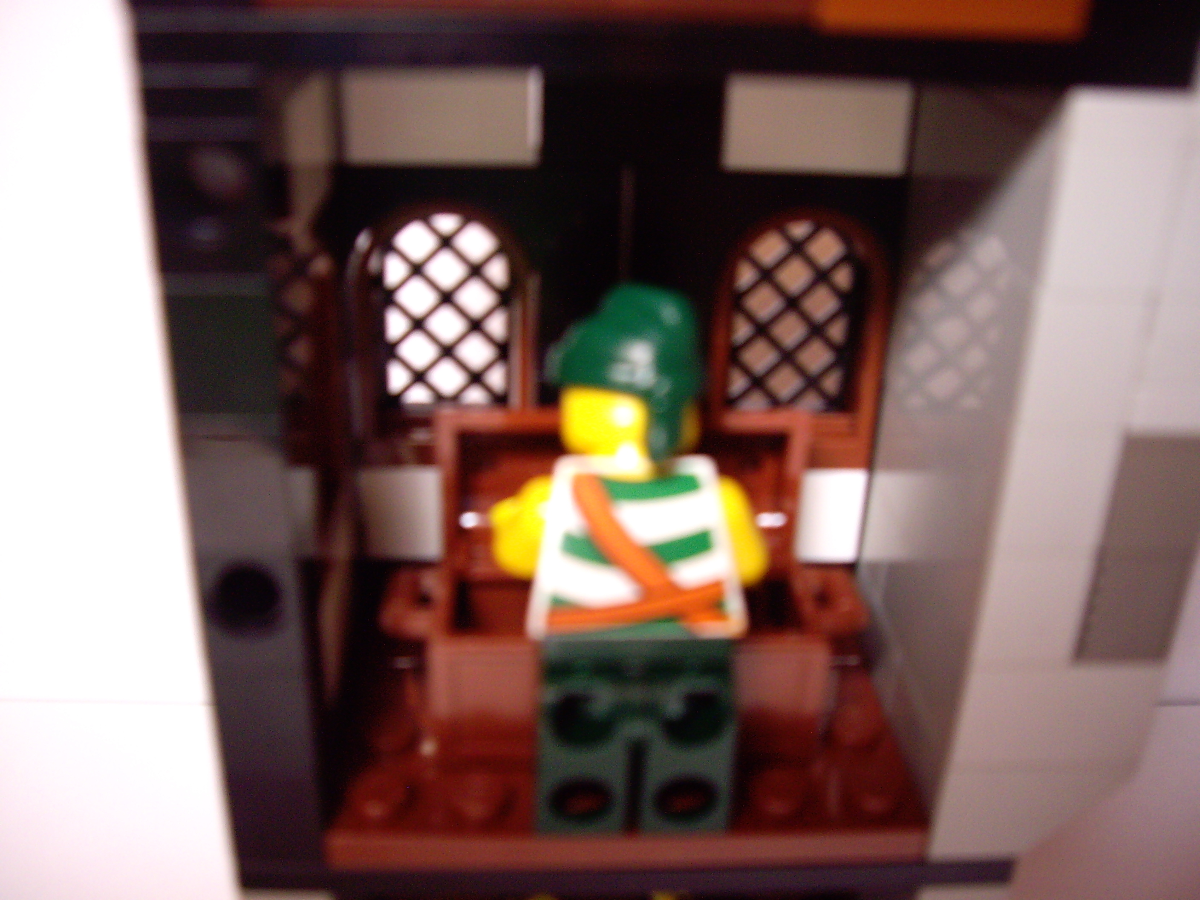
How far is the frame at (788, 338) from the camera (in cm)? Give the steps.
Endpoints: (809, 209), (809, 467)
Real size ≈ 2.4 cm
Apparent size = 467 - 209 = 258 px
Focal length ≈ 1320 px
Distance = focal length * real size / apparent size = 1320 * 2.4 / 258 = 12.3 cm
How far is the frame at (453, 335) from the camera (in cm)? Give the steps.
Endpoints: (429, 204), (429, 463)
Real size ≈ 2.4 cm
Apparent size = 463 - 204 = 259 px
Distance = focal length * real size / apparent size = 1320 * 2.4 / 259 = 12.2 cm
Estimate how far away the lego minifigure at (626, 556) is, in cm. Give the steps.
Endpoints: (612, 288), (698, 831)
Real size ≈ 4.2 cm
Apparent size = sqrt((698 - 612)^2 + (831 - 288)^2) = 550 px
Distance = focal length * real size / apparent size = 1320 * 4.2 / 550 = 10.1 cm
